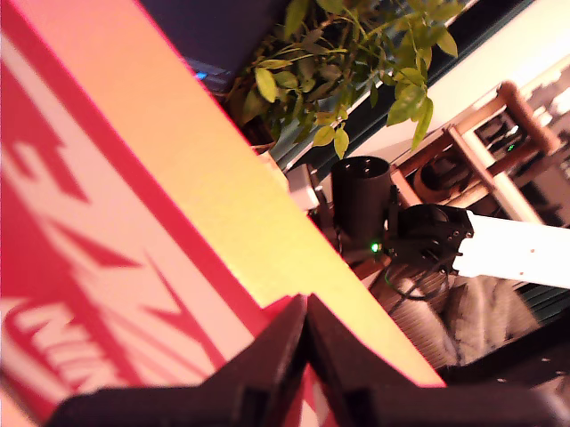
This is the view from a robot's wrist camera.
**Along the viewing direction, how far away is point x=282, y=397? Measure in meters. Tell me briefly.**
Measured from the camera, point x=282, y=397 is 0.087 m away.

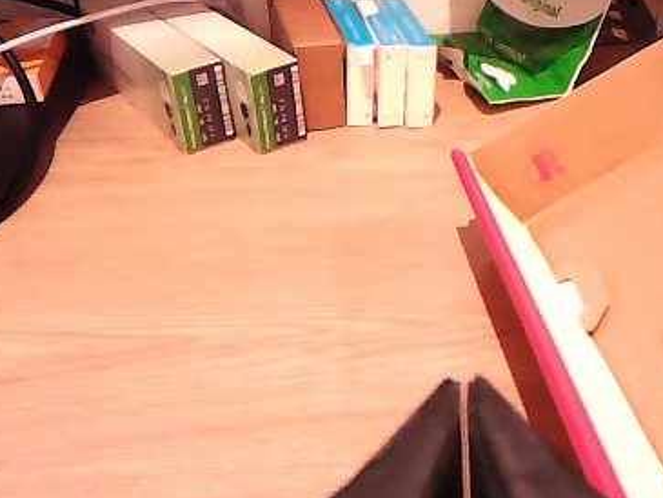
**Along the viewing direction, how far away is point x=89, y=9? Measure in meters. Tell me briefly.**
Measured from the camera, point x=89, y=9 is 0.608 m away.

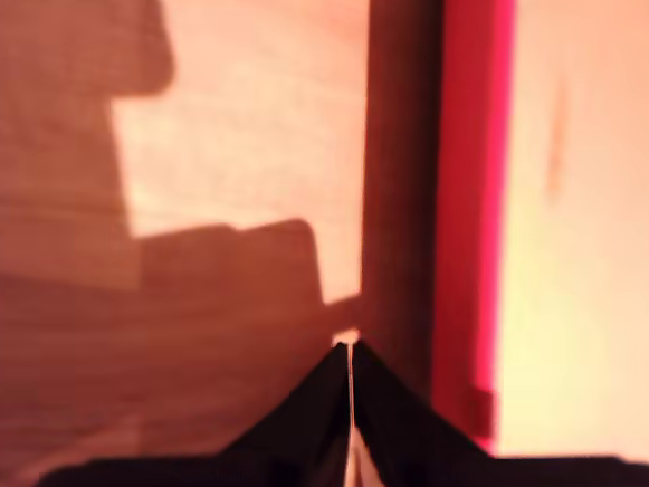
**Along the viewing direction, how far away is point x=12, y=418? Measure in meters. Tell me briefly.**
Measured from the camera, point x=12, y=418 is 0.118 m away.

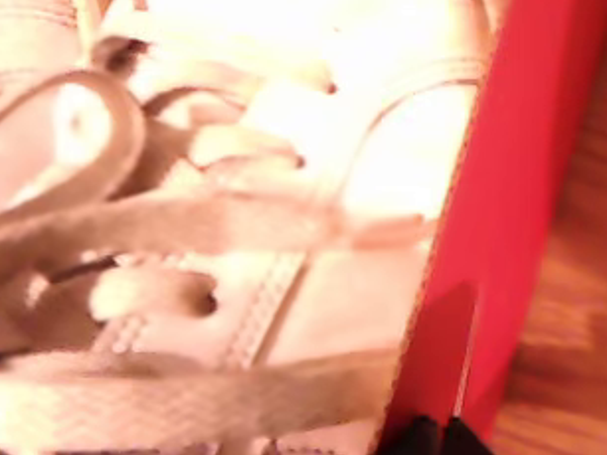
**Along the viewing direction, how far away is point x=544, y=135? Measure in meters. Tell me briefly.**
Measured from the camera, point x=544, y=135 is 0.169 m away.

